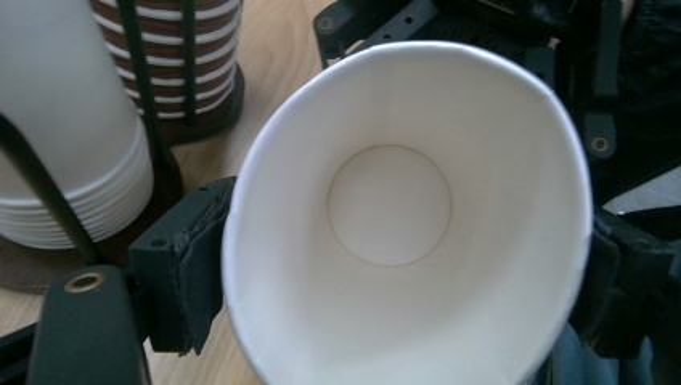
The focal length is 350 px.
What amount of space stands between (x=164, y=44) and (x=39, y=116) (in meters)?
0.083

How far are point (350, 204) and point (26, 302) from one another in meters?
0.171

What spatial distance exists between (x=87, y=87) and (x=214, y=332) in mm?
127

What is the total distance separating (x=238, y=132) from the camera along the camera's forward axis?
253 mm

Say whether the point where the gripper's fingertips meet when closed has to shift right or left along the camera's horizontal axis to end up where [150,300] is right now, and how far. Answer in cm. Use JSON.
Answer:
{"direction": "left", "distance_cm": 4.2}

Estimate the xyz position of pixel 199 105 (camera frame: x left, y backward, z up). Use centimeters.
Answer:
(9.1, -22.4, 5.7)

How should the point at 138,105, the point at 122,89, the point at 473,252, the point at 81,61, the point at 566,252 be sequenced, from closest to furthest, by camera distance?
the point at 566,252
the point at 473,252
the point at 81,61
the point at 122,89
the point at 138,105

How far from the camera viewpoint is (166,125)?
22.3 cm

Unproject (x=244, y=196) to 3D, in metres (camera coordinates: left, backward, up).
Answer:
(0.017, -0.062, -0.001)

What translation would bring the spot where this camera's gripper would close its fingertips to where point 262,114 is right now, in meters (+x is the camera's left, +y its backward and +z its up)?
(0.070, -0.156, 0.062)

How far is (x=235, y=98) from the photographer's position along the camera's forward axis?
0.826ft

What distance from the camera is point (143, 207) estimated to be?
19.1 centimetres

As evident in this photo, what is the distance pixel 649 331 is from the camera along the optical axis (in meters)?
0.057

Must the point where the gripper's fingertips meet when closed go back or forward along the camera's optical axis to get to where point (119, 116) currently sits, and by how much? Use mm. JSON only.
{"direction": "forward", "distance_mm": 35}

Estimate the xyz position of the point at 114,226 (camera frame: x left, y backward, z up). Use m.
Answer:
(0.114, -0.175, -0.017)

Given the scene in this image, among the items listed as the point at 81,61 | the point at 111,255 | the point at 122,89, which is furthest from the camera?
the point at 111,255

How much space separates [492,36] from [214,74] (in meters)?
0.158

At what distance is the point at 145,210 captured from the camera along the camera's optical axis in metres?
0.192

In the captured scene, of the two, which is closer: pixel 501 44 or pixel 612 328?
pixel 612 328

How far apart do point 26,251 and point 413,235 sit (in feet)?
0.600

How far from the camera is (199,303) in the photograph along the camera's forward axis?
67 mm

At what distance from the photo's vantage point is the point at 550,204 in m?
0.060

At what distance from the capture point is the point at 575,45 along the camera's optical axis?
0.447ft

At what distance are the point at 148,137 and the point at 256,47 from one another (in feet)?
0.527

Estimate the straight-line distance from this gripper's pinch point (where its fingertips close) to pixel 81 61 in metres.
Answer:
0.109

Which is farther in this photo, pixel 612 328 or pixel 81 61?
pixel 81 61

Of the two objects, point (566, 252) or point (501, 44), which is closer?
point (566, 252)
